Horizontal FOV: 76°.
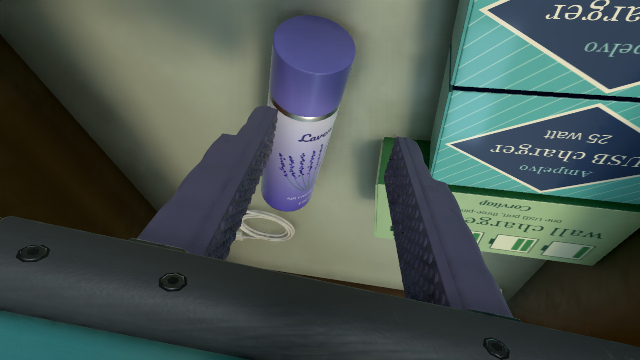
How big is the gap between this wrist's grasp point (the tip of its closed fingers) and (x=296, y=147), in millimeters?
66

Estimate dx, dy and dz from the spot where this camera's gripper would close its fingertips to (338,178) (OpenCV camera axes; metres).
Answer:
(0.011, 0.017, 0.170)

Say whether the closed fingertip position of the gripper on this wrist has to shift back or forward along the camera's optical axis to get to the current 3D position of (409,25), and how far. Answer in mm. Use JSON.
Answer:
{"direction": "forward", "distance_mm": 23}

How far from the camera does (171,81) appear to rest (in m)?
0.31

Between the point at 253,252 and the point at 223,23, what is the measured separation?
38.8 cm

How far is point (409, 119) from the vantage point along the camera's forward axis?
0.29 meters

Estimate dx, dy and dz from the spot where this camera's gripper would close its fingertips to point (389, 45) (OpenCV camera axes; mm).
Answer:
(35, -62, 37)

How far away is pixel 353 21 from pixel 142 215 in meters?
0.38

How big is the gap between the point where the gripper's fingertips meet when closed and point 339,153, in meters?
0.14

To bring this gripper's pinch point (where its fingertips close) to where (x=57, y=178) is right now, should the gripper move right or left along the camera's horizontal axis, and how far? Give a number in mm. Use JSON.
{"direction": "left", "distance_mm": 240}

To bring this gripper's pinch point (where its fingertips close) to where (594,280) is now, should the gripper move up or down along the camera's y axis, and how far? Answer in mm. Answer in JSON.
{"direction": "down", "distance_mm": 99}

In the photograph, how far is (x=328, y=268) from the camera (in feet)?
1.91

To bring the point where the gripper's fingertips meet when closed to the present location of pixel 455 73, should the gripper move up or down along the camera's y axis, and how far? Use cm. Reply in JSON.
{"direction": "up", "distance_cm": 3.4}

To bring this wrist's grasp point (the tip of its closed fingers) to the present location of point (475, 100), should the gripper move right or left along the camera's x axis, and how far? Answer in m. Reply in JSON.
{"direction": "right", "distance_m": 0.075}

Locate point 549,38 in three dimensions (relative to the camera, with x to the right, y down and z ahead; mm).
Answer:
(99, -61, 177)

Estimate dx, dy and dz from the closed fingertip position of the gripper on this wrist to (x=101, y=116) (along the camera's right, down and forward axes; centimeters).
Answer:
(-20.1, -3.9, 15.9)

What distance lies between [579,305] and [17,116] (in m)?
0.49

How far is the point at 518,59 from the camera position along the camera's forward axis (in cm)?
18.9

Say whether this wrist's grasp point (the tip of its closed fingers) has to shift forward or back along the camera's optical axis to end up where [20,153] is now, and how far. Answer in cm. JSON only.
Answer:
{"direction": "forward", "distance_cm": 12.0}

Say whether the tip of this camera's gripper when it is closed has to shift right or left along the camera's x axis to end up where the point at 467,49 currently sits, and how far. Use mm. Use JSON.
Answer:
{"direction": "right", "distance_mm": 62}
